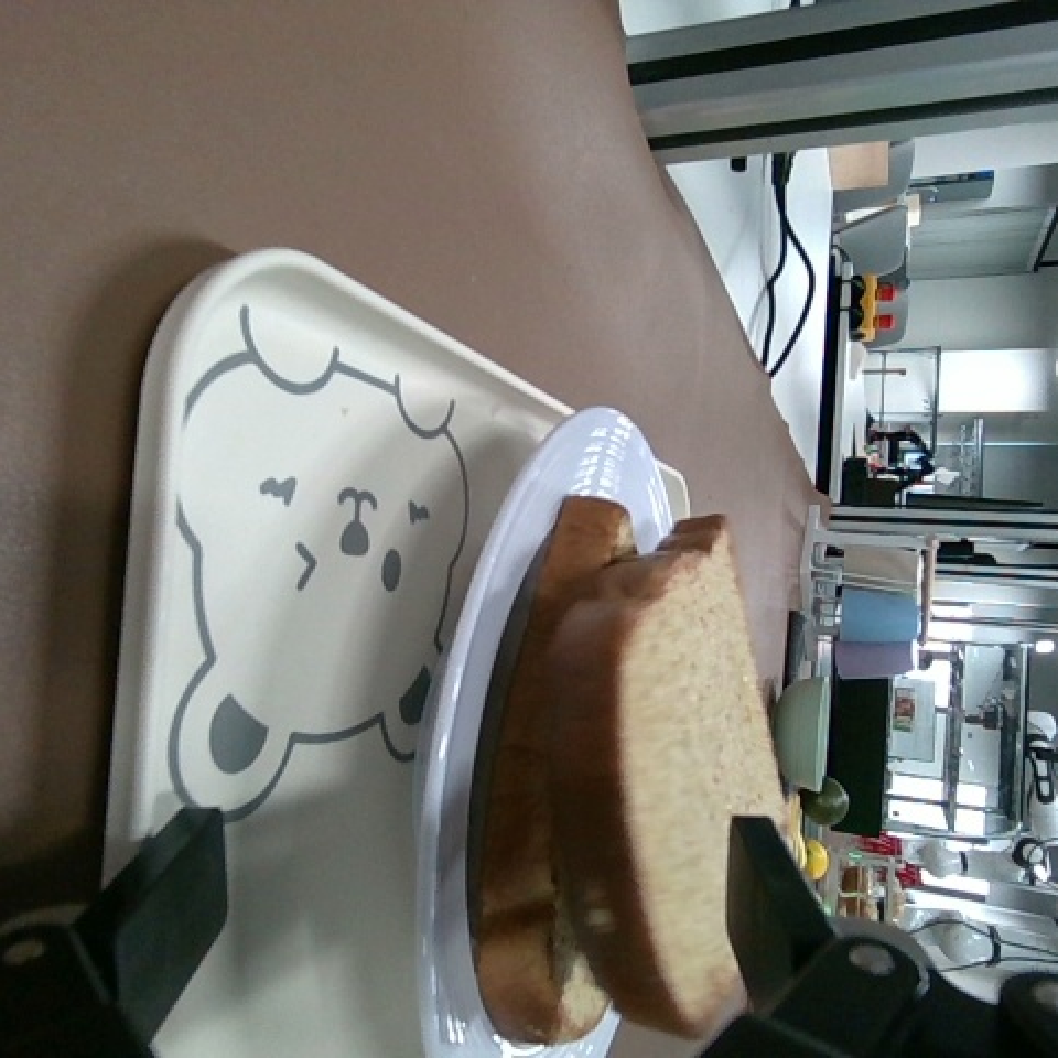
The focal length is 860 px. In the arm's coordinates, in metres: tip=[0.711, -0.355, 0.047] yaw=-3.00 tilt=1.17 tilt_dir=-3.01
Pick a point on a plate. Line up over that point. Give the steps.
Plate: pixel (598, 452)
Going straight down, the gripper lands at: (274, 822)
Error right in the picture ≈ 0.109 m
Error up in the picture ≈ 0.078 m
Picture right, in the arm's axes = (cos(yaw), sin(yaw)) = (cos(-3.00), sin(-3.00)) = (-0.990, -0.141)
Picture up, in the arm's axes = (-sin(yaw), cos(yaw)) = (0.141, -0.990)
Move = error right × picture right + error up × picture up = 0.109 × (-0.990, -0.141) + 0.078 × (0.141, -0.990) = (-0.097, -0.093) m
Target = tip + move = (0.711, -0.355) + (-0.097, -0.093) = (0.614, -0.448) m
Length of the move = √((-0.097)² + (-0.093)²) = 0.134 m
Lined up already (within 0.02 m)? 0.134 ≥ 0.02, so no
